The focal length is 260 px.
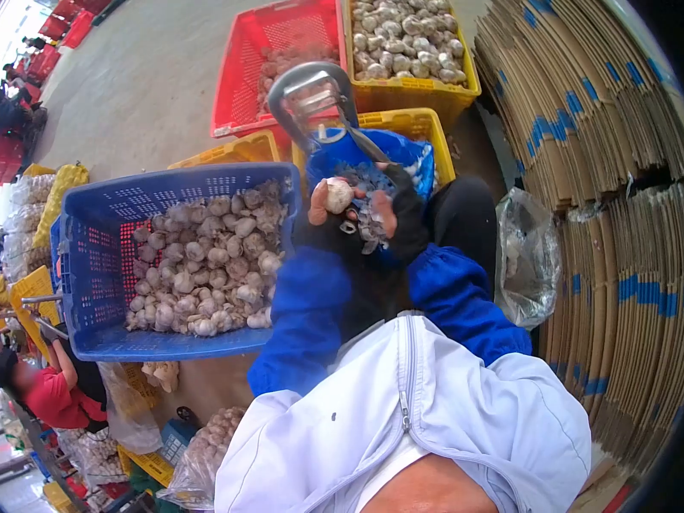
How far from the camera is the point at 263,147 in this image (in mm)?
673

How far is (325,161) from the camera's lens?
1.782ft

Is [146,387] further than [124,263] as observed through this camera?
Yes

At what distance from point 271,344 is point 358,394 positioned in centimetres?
19.3

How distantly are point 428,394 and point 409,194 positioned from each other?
0.845 ft

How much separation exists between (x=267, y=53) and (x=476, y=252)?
1133 mm

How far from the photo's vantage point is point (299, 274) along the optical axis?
37.4cm

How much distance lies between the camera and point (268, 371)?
333 mm

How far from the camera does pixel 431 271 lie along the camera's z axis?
0.359 meters

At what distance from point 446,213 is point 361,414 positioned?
0.377m

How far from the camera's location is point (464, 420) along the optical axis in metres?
0.184

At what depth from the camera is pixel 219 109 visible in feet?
2.188

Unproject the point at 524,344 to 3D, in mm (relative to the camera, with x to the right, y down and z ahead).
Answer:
(275, 128, 305)

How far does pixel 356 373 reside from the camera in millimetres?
252

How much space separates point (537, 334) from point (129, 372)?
6.040 ft

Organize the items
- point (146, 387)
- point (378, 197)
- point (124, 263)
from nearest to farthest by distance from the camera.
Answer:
point (378, 197) → point (124, 263) → point (146, 387)

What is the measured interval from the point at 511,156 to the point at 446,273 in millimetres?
675

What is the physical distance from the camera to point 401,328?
0.292m

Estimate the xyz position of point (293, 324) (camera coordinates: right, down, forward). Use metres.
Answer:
(-0.070, 0.099, 0.373)

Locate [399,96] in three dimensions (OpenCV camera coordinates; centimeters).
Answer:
(19.7, -50.6, 71.3)

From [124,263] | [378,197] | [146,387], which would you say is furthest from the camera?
[146,387]
